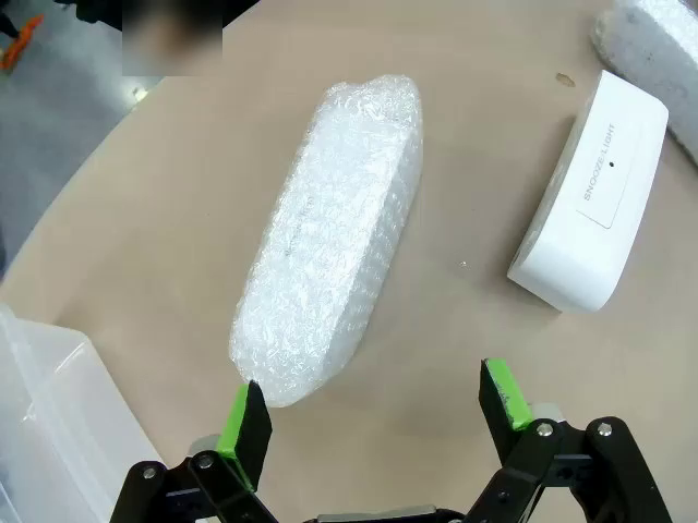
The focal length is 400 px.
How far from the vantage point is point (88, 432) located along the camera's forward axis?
201mm

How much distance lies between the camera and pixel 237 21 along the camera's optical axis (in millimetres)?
299

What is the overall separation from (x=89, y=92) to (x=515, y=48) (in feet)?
6.758

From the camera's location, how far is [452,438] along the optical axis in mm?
228

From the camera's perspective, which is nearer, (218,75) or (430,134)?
(430,134)

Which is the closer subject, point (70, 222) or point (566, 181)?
point (566, 181)

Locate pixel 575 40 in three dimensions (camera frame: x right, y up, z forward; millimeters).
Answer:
(181, 179, 241)

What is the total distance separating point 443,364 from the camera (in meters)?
0.235

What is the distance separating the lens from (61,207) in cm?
31.1

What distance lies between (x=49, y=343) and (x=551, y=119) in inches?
15.31

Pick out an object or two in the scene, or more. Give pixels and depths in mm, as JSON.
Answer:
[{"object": "smooth rounded clock", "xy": [589, 207], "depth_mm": 163}]

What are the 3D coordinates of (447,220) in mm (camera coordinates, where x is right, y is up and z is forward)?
(63, 29, 245)

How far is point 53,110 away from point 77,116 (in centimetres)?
27.7

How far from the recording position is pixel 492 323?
23.2 centimetres

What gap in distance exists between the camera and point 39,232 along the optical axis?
31.5cm

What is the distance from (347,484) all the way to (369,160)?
0.203 metres

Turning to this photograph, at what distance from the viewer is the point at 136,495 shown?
0.076 meters

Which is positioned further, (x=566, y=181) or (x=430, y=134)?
(x=430, y=134)
